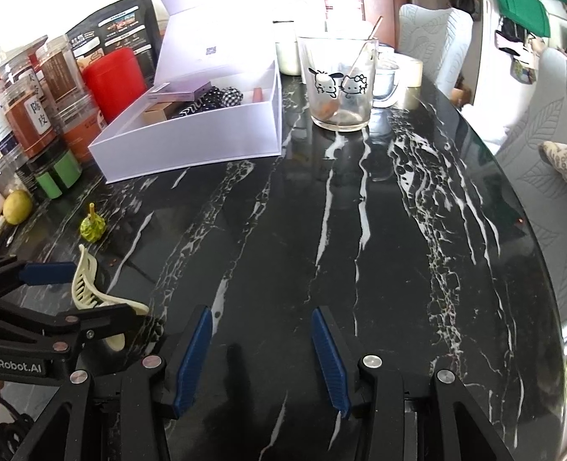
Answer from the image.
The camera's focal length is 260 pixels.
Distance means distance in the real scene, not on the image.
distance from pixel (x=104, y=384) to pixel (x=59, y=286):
0.188m
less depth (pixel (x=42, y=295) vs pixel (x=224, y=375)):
pixel (x=224, y=375)
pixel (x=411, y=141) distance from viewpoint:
0.255m
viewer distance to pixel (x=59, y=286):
0.170m
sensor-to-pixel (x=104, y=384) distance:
0.058m
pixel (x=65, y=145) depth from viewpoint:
0.264m
